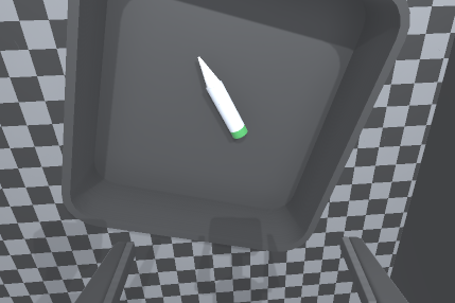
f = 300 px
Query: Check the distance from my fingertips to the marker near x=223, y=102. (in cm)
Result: ~22.1cm
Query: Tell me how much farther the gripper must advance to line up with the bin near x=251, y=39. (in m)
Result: ~0.238m
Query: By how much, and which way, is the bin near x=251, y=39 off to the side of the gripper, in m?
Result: 0.017m right
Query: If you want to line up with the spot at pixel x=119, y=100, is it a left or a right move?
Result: Left
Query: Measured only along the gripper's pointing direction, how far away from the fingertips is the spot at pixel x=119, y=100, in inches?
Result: ~9.0in
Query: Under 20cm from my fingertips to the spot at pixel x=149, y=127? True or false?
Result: False
